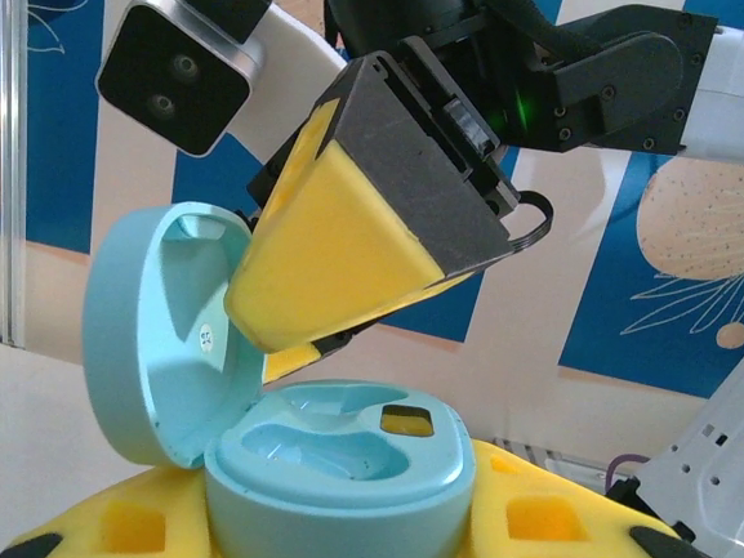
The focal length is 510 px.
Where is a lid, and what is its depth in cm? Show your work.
Location: (173, 371)
Opposite edges: (155, 208), (187, 467)
Apparent size = sqrt((187 - 155)**2 + (467 - 208)**2) = 261 px
Real size ~ 3.8 cm
Distance from the camera = focal length * real size / apparent size = 510 * 3.8 / 261 = 7.4 cm
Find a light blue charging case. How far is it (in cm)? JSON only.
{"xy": [330, 504], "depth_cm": 5.8}
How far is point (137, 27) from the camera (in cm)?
14.4
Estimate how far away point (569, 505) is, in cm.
6.8
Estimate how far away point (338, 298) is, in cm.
9.7
